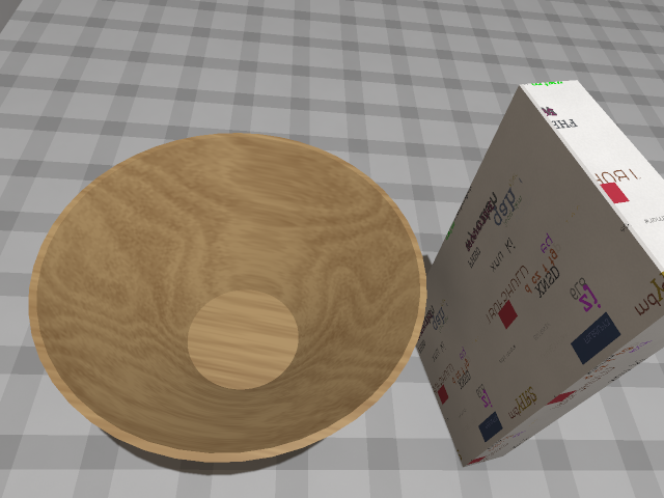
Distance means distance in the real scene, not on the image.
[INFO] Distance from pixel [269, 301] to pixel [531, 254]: 187 millimeters
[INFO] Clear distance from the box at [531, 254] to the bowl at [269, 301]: 14 millimeters
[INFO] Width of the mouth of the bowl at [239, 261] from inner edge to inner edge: 186 millimeters
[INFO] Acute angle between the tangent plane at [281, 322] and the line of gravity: 90 degrees
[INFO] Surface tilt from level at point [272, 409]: 55 degrees
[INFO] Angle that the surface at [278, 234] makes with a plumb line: 35 degrees
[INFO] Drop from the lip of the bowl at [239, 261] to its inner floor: 84 millimeters
